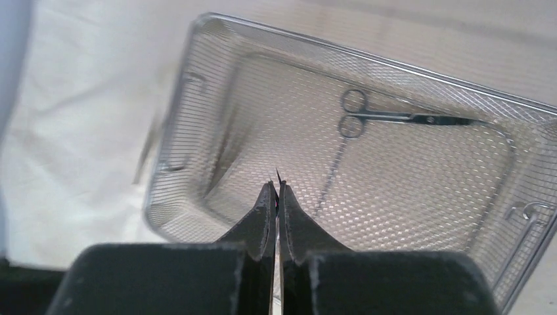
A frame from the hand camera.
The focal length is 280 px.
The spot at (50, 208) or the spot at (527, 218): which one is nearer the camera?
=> The spot at (527, 218)
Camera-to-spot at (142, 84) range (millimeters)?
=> Approximately 395 millimeters
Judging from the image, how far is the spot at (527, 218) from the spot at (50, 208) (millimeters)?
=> Approximately 655 millimeters
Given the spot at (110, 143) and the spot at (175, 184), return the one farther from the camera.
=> The spot at (110, 143)
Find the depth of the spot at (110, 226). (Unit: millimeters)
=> Approximately 435 millimeters
